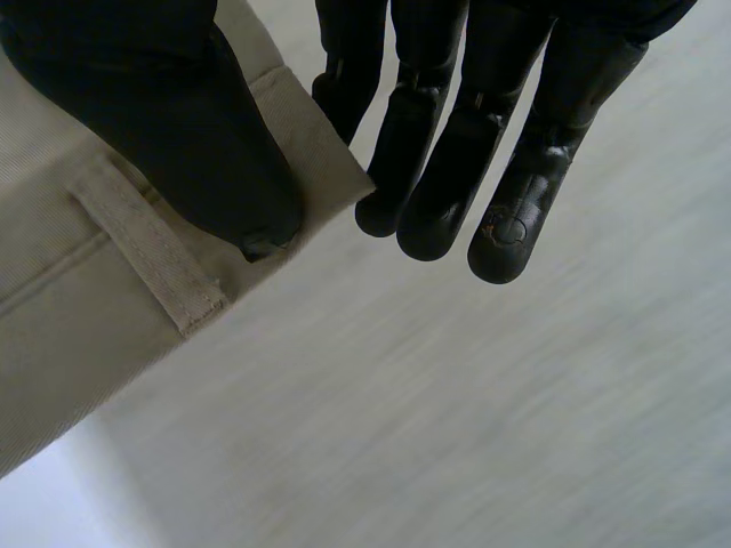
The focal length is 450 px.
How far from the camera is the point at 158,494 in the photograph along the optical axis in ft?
1.72

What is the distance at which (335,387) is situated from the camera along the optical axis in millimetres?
540

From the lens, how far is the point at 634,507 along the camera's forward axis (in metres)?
0.52

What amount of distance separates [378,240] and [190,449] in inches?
13.29

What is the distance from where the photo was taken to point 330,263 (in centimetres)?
55.9

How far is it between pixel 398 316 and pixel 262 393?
0.19 metres

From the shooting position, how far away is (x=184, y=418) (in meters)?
0.54

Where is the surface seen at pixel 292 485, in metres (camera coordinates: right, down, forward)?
(-0.080, 0.253, 0.525)

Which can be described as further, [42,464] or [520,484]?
[520,484]

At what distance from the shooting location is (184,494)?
1.718 ft

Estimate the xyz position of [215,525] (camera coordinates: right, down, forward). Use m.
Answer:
(-0.170, 0.298, 0.519)

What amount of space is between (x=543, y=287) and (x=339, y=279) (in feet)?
0.83

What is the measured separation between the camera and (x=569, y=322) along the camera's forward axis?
551 mm

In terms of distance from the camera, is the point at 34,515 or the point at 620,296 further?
the point at 620,296

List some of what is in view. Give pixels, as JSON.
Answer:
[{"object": "waistband", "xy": [104, 263]}]

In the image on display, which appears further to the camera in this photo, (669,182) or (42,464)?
(669,182)

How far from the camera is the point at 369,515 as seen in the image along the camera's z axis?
52.1cm

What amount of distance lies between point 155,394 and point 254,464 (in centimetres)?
14.5
